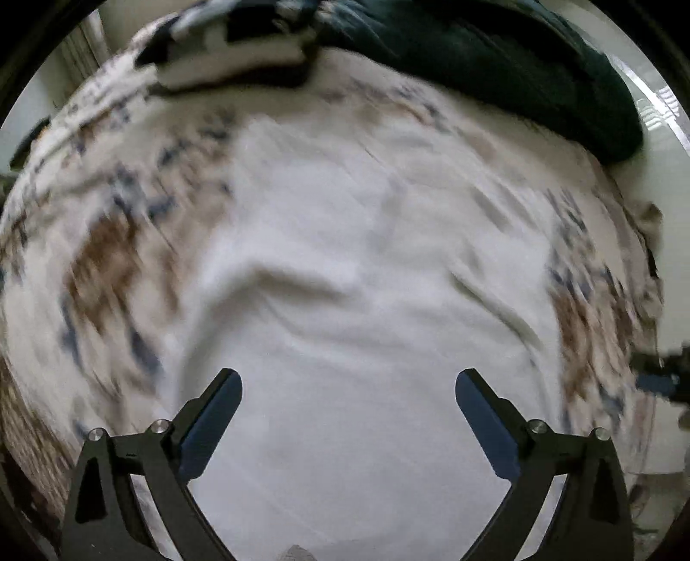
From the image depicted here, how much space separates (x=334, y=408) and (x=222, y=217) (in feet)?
0.764

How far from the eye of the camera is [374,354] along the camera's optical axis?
0.796 feet

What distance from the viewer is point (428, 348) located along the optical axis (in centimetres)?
24.9

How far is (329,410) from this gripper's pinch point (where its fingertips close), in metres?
0.119

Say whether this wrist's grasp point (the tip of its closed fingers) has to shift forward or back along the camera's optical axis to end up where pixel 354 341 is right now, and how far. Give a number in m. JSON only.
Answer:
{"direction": "forward", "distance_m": 0.114}

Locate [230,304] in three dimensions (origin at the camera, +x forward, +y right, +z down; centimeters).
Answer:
(24.1, -11.1, 1.2)

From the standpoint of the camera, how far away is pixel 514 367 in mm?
248

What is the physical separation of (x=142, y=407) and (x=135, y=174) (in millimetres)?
324

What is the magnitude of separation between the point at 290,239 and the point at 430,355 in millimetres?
184

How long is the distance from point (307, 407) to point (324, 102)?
1.373 ft

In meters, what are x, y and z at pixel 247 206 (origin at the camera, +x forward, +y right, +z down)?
(0.273, -0.110, -0.096)

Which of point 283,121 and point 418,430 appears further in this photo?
point 283,121

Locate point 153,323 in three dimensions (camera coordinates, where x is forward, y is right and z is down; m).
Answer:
(0.227, -0.204, 0.034)

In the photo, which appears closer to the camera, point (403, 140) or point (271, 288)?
point (271, 288)

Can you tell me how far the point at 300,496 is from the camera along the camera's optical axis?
19.4cm

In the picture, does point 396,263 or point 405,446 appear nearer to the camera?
point 405,446

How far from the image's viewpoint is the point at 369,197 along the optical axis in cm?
29.1

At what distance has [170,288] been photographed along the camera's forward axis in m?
0.238

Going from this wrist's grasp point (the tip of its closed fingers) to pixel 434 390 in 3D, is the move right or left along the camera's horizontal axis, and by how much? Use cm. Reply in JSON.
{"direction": "right", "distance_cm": 8.8}

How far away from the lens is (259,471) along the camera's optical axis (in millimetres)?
198

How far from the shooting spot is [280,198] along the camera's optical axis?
281mm

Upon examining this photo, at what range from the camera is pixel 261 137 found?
1.008ft

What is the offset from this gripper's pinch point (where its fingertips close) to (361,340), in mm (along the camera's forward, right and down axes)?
(115, 16, 11)

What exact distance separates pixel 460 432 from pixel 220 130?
0.496 meters

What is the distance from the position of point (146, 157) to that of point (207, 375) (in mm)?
344
